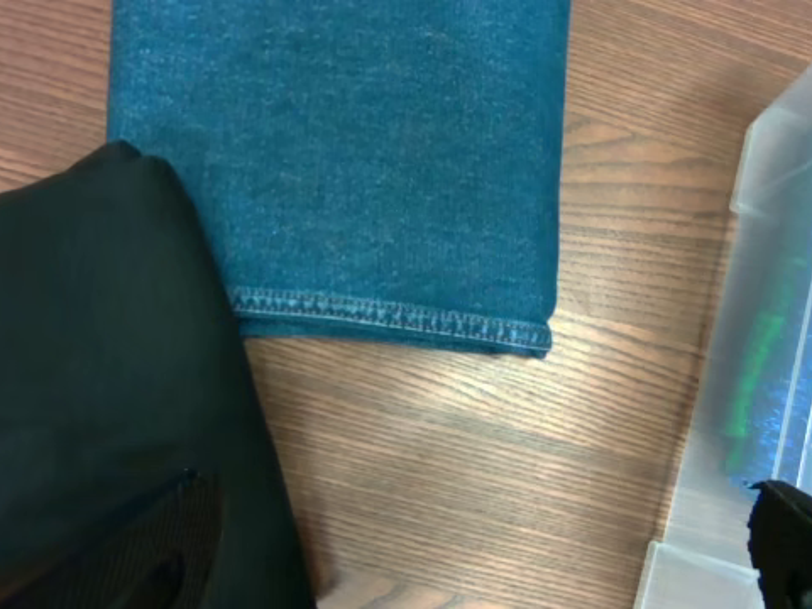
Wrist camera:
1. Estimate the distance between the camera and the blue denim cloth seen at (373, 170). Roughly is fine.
~0.26m.
